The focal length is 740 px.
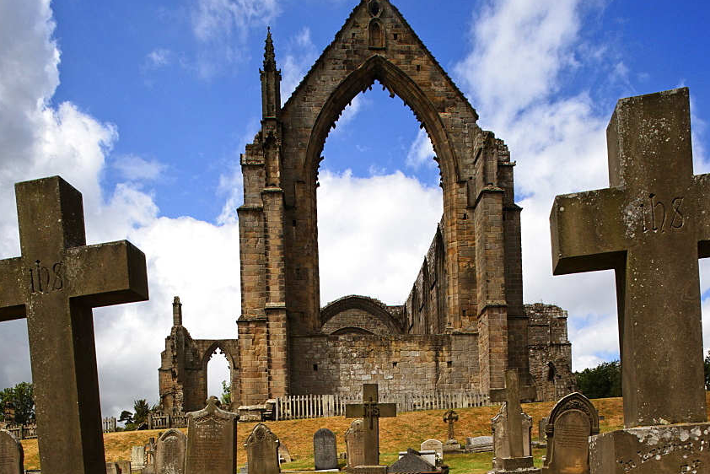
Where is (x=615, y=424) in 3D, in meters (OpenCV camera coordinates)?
(6.51, 4.69, 18.68)

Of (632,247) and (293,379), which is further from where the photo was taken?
(293,379)

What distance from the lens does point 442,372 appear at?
25.9 metres

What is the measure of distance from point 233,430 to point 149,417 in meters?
20.8

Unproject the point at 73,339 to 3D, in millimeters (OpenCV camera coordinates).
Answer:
(-1734, 631, 4570)

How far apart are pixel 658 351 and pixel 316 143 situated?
2362 cm

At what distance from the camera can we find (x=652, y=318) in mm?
3874

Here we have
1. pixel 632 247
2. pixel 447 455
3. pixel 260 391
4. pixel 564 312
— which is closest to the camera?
pixel 632 247

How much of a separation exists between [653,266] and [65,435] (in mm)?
3547

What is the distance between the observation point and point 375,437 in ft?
35.3

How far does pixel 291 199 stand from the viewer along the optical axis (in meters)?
26.6

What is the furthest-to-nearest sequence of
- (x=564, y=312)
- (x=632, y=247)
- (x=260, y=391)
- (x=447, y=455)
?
(x=564, y=312)
(x=260, y=391)
(x=447, y=455)
(x=632, y=247)

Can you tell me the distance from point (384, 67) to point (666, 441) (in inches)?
982

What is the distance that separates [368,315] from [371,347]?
24.0 meters

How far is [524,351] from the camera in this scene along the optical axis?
25518 mm

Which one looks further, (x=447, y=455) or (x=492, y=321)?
(x=492, y=321)

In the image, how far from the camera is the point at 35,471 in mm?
20492

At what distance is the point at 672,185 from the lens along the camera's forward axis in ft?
12.9

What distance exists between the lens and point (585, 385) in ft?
209

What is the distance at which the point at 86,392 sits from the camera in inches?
181

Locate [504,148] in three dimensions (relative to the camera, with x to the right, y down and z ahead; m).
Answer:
(5.39, -3.17, 26.67)

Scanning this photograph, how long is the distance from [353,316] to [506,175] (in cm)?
2490
